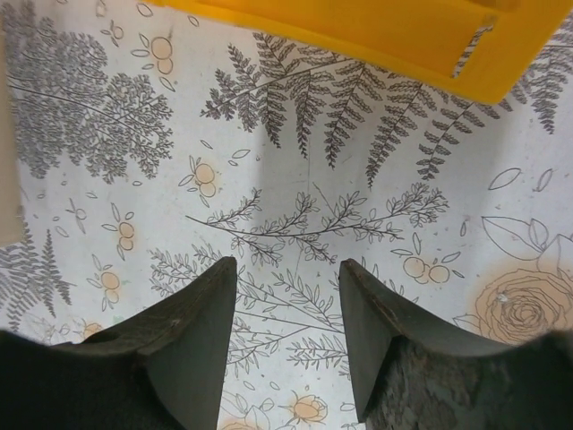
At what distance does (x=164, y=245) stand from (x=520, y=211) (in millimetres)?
165

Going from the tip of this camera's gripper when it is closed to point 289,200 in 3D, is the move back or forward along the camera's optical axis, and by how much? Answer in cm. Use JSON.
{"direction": "forward", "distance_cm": 2.6}

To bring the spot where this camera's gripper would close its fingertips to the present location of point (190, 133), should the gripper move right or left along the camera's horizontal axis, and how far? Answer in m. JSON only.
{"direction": "left", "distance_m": 0.045}

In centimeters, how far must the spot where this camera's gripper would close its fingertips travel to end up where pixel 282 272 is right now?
3.8

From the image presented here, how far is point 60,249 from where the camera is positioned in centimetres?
23.0

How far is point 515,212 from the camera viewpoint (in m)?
0.15

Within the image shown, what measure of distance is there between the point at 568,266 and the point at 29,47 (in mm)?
269

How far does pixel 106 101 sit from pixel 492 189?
0.593 ft

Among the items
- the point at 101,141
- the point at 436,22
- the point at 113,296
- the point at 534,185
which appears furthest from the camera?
the point at 113,296

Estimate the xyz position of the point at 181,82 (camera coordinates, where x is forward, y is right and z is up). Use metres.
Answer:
(0.177, -0.048, 0.060)

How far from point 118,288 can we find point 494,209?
198mm

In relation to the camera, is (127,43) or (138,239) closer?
(127,43)

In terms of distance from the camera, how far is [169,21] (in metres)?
0.17

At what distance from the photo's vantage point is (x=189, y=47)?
0.563 ft

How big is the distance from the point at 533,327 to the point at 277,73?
14.8cm

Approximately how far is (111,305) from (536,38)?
23.4cm

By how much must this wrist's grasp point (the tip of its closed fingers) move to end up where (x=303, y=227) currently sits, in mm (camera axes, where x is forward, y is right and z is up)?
(27, 8, 14)

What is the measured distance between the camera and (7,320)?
0.27 m

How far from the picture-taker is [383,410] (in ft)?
0.26

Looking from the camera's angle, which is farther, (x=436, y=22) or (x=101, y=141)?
(x=101, y=141)

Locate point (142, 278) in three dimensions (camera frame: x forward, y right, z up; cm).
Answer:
(21.5, -8.0, -3.5)

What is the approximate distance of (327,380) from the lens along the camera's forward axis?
19.4cm

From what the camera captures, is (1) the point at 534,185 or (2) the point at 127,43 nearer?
(1) the point at 534,185

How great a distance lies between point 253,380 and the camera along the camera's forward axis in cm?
20.9

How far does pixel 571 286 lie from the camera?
0.481ft

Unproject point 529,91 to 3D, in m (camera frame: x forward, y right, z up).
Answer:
(0.135, 0.086, 0.043)

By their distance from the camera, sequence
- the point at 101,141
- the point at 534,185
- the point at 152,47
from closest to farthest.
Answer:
the point at 534,185 < the point at 152,47 < the point at 101,141
